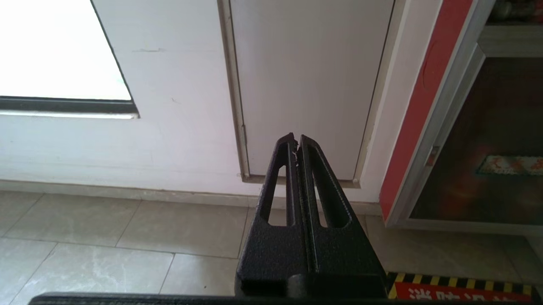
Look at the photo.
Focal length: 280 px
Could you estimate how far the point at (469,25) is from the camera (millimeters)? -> 651 mm
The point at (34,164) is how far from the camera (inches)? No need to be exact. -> 58 in
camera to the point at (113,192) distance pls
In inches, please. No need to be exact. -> 60 in
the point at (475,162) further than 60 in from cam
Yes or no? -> No
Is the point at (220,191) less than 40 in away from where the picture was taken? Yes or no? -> No
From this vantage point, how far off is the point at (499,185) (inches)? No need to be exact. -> 38 in
